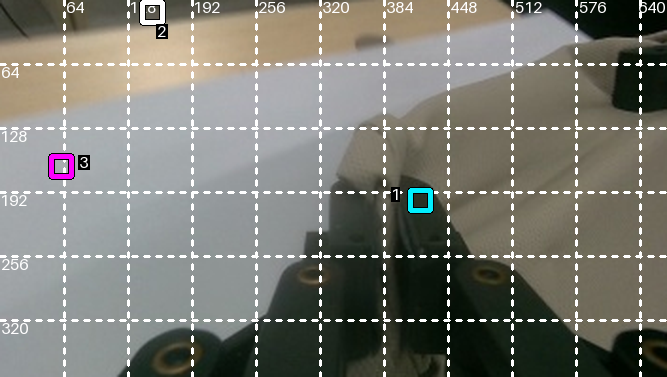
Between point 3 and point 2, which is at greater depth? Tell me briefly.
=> Between point 3 and point 2, the more distant from the lens is point 2.
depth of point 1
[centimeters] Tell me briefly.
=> The z-distance from the camera to point 1 is 9.7 centimeters.
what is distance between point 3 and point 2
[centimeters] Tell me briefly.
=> The distance from point 3 to point 2 is 149.6 centimeters.
